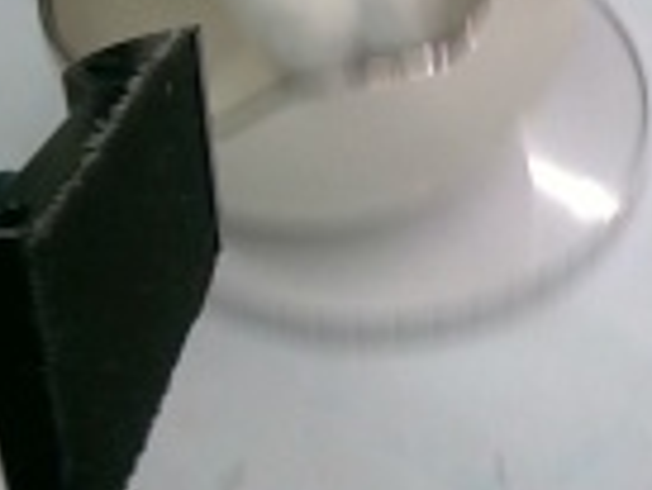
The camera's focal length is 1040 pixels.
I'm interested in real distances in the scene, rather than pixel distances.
The direct distance between pixel (397, 221) and pixel (373, 378) works out to 4.2 cm.
The direct distance between pixel (292, 421) and pixel (254, 306) works out to 3.2 cm.
The direct distance between pixel (625, 92) and pixel (602, 378) works out to 9.2 cm.
Pixel (625, 92) is at a depth of 30.4 cm.
Along the camera's viewing axis, pixel (254, 306) is 27.6 cm out.
Between pixel (173, 230) and pixel (602, 378), the nearer to the camera turns out to be pixel (173, 230).
